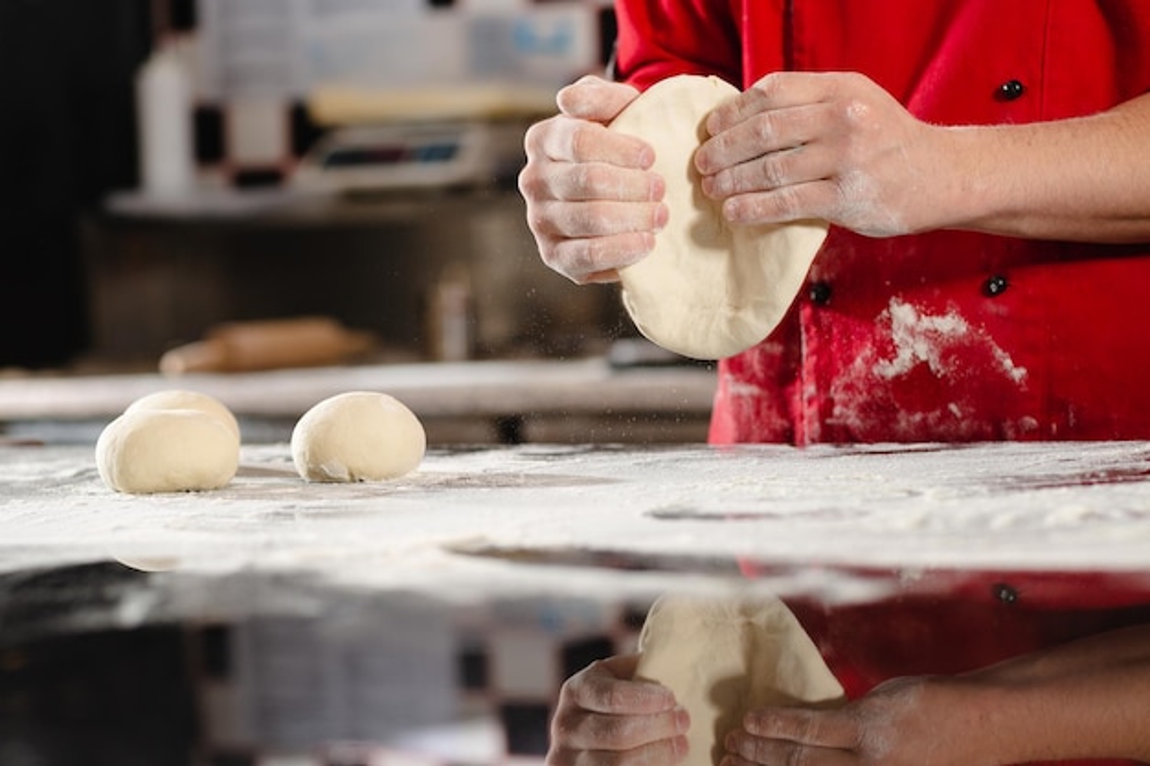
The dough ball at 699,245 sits 1.59 metres from the camera.
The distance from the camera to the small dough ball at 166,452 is 1.42 metres.
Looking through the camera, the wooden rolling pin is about 2.76 metres away.
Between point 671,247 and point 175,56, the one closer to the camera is point 671,247.
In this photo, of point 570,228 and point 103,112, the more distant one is point 103,112.
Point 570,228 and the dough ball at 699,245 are 0.14 metres apart.
